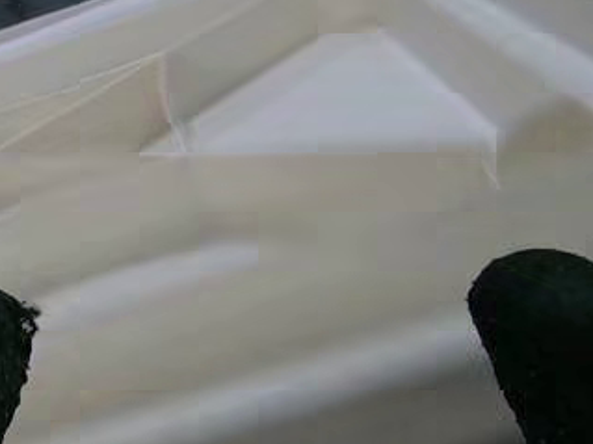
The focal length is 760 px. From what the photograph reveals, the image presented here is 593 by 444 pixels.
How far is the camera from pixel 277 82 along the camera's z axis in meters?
0.311

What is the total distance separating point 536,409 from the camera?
90 mm

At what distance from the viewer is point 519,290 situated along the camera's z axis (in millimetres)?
93

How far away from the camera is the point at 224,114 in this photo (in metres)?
0.299

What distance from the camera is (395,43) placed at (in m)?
0.314

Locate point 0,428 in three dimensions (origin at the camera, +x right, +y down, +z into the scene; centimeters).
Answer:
(-3.6, 2.5, 8.9)

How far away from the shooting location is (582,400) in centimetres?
8.1

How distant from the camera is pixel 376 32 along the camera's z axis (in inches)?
13.02

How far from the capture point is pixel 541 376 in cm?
8.9

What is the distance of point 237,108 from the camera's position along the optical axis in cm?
30.0
